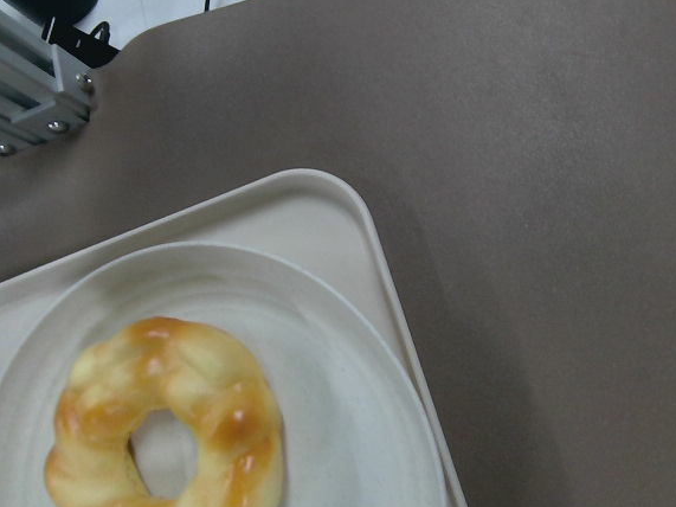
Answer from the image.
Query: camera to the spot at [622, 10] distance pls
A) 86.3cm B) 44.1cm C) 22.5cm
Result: C
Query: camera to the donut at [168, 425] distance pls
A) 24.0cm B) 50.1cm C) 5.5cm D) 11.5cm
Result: A
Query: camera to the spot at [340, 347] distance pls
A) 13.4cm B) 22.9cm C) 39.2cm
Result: B
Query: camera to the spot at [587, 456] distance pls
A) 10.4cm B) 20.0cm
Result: B
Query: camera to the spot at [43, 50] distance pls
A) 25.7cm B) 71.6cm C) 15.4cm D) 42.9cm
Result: A
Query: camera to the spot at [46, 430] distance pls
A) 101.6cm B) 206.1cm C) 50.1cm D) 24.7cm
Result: D
